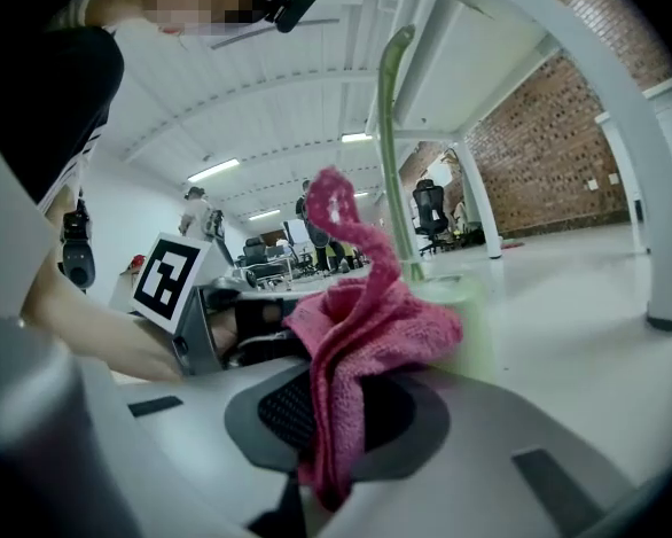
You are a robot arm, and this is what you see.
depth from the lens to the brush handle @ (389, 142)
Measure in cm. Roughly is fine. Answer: 14cm.
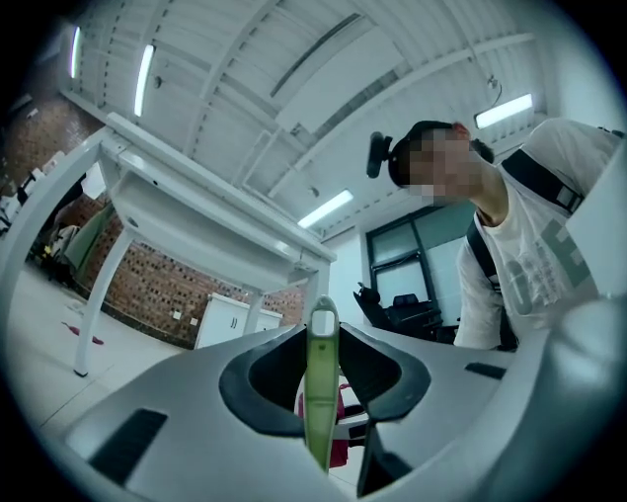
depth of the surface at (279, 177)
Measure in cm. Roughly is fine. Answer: 249cm.
